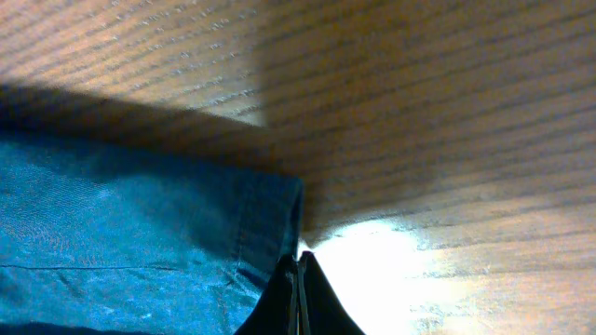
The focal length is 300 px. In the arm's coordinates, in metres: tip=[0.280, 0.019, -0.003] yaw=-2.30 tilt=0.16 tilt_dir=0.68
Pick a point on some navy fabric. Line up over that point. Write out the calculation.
Navy fabric: at (147, 235)
Going straight down, the gripper lands at: (300, 253)
Offset right in the image ≈ -0.052 m
Offset up in the image ≈ 0.006 m
Image right, in the arm's axes = (cos(yaw), sin(yaw)) = (cos(-2.30), sin(-2.30)) = (-0.666, -0.746)
Image up, in the arm's axes = (-sin(yaw), cos(yaw)) = (0.746, -0.666)
Move = offset right × image right + offset up × image up = -0.052 × (-0.666, -0.746) + 0.006 × (0.746, -0.666) = (0.039, 0.035) m
Goal = tip + move = (0.280, 0.019) + (0.039, 0.035) = (0.319, 0.054) m
Length of the move = √(0.039² + 0.035²) = 0.052 m
Lined up before the move (within 0.02 m)? 0.052 ≥ 0.02, so no
